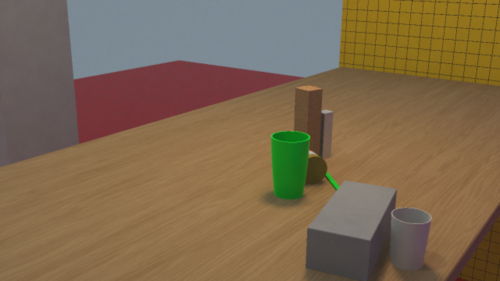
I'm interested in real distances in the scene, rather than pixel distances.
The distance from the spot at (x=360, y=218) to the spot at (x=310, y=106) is 401 mm.
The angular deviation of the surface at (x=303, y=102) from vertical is 0°.
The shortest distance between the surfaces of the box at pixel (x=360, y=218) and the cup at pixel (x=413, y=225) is 12 mm.
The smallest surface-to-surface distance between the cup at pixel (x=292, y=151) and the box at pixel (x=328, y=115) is 176 mm.
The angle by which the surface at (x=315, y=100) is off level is 90°.
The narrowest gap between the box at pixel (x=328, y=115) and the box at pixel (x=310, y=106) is 10 mm.
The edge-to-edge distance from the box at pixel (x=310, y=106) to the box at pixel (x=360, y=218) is 249 mm.
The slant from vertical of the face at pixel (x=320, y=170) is 0°.
